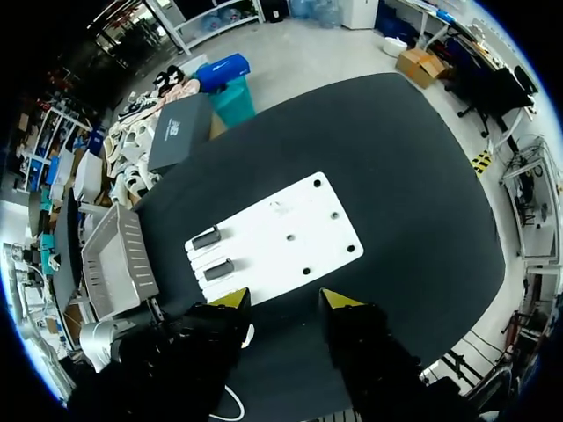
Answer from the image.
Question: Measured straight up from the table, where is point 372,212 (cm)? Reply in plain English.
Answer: Point 372,212 is 0.0 cm above the table.

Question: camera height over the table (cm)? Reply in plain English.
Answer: The camera is 31.2 cm above the table.

